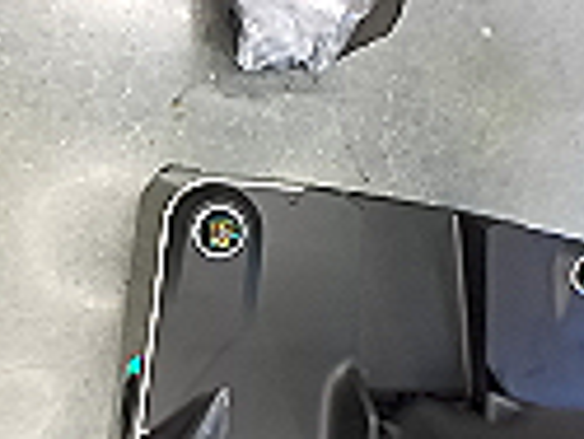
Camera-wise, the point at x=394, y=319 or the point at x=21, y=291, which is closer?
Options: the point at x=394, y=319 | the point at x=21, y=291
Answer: the point at x=394, y=319
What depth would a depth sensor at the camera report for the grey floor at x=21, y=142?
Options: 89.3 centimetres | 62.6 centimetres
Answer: 62.6 centimetres
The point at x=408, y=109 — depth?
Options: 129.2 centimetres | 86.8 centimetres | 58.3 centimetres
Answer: 86.8 centimetres
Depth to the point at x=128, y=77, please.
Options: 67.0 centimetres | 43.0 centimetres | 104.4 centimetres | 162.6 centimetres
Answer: 67.0 centimetres
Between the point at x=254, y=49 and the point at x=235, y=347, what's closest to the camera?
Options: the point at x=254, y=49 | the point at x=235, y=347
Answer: the point at x=235, y=347
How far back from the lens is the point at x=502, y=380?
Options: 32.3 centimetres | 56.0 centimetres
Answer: 56.0 centimetres
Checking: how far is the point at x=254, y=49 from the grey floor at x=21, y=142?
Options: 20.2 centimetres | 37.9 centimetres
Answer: 37.9 centimetres
